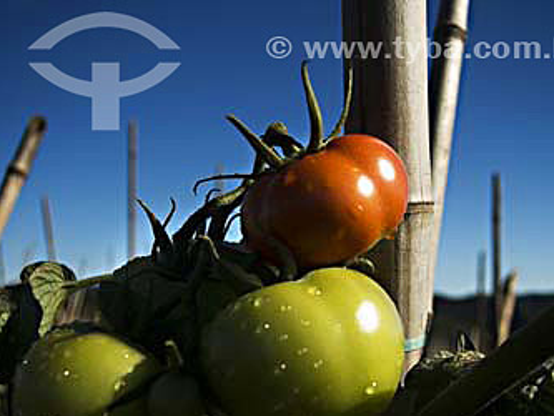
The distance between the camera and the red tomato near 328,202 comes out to 39.6 cm.
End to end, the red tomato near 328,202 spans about 6.8 cm.
